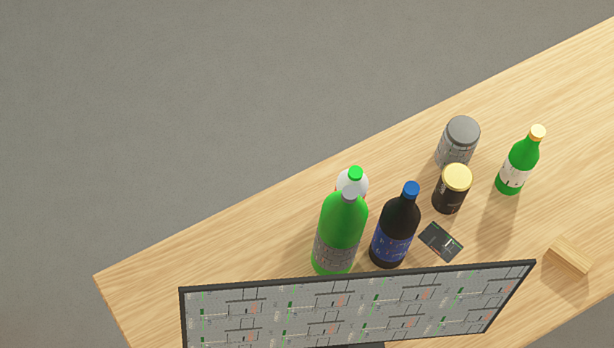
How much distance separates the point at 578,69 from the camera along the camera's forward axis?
238.2 cm

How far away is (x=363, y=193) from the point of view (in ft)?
6.763

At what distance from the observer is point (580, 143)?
229.0cm

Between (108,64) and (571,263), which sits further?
(108,64)

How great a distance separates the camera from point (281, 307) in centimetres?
168.8

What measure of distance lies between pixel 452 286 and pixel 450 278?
44mm

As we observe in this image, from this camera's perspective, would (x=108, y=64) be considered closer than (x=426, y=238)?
No

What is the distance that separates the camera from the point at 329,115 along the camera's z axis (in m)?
3.207

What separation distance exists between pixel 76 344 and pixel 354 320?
4.133 feet

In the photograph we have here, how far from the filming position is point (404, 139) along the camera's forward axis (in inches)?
88.85

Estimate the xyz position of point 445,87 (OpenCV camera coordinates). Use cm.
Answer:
(44.6, -27.8, 329.2)

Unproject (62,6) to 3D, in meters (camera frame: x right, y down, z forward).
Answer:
(-0.790, -0.542, 3.311)

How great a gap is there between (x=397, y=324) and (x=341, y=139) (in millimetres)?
1384

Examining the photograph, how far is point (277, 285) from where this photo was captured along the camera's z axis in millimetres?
1595

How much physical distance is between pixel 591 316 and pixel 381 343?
1164 millimetres

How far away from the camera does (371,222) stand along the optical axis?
215.8cm

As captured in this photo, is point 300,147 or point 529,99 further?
point 300,147

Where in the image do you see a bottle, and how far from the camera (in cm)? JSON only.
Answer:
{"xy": [520, 162], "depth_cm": 209.1}
